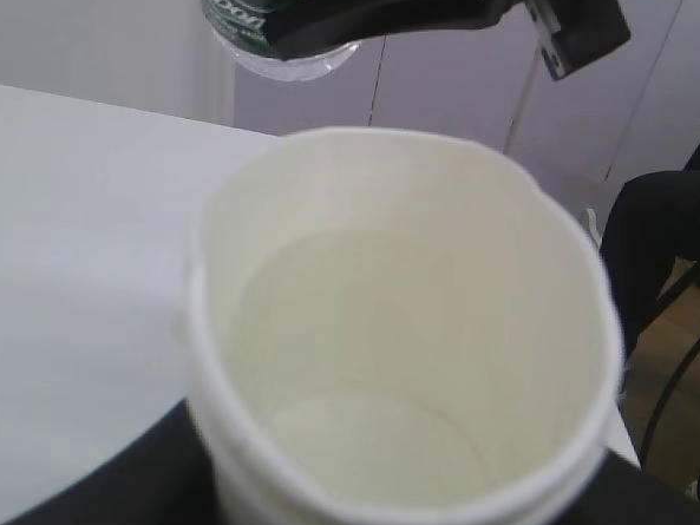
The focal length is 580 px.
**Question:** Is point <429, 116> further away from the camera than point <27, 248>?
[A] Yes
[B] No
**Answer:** [A]

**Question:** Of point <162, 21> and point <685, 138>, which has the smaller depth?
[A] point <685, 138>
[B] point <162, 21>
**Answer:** [B]

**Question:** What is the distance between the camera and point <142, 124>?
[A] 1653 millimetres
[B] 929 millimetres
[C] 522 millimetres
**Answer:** [C]

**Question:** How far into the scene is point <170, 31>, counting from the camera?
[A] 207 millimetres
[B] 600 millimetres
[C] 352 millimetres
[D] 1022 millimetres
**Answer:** [D]

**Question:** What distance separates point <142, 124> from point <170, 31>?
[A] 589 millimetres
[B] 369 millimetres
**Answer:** [A]

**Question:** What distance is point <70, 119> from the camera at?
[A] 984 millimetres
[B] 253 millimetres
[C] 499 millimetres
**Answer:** [C]

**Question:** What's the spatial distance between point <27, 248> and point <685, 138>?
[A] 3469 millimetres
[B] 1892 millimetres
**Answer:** [B]

